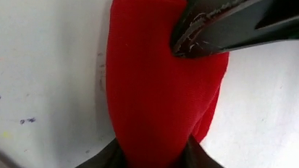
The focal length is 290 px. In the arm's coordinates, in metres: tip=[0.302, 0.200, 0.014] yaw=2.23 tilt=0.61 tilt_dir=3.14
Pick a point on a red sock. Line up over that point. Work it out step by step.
Red sock: pixel (146, 124)
Going straight down, the gripper lands at: (151, 131)
Offset right in the picture ≈ -0.014 m
Offset up in the picture ≈ 0.024 m
Picture right, in the arm's axes = (cos(yaw), sin(yaw)) = (cos(2.23), sin(2.23)) = (-0.612, 0.790)
Picture up, in the arm's axes = (-sin(yaw), cos(yaw)) = (-0.790, -0.612)
Move = offset right × picture right + offset up × picture up = -0.014 × (-0.612, 0.790) + 0.024 × (-0.790, -0.612) = (-0.010, -0.026) m
New position = tip + move = (0.302, 0.200) + (-0.010, -0.026) = (0.292, 0.174) m
Length of the move = √((-0.010)² + (-0.026)²) = 0.028 m
Lined up to begin with (within 0.02 m)? 0.028 ≥ 0.02, so no
